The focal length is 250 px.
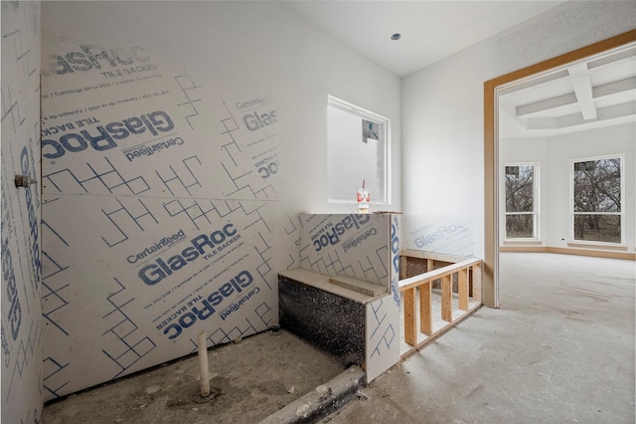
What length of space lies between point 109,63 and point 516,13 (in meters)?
3.16

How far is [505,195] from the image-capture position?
6.13m

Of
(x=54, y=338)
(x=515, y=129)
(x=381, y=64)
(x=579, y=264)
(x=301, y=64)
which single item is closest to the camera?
(x=54, y=338)

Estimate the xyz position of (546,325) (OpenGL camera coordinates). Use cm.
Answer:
(186, -93, -207)

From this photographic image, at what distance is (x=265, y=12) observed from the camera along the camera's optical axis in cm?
201

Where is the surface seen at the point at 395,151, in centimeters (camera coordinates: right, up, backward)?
(98, 77, -323)

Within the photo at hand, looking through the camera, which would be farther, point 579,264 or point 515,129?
point 515,129

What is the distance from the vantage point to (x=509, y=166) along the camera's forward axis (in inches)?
246

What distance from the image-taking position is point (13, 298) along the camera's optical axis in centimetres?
78

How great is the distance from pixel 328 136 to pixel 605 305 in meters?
3.22

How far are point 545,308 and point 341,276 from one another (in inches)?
85.3

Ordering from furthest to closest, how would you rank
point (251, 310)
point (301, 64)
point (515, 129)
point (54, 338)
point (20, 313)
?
point (515, 129), point (301, 64), point (251, 310), point (54, 338), point (20, 313)

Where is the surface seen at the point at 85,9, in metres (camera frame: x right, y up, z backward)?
(-1.23, 1.08, -1.35)

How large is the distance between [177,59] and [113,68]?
36 centimetres

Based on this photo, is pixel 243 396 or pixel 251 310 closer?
pixel 243 396

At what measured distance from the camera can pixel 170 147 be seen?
62.0 inches

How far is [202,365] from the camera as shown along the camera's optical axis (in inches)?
49.2

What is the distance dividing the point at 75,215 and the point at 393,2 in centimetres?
268

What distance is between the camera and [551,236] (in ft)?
19.2

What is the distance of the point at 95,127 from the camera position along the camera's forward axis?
1.37 meters

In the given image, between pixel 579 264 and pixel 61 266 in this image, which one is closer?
pixel 61 266

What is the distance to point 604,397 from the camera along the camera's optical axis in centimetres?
129

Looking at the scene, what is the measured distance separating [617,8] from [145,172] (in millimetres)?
3483
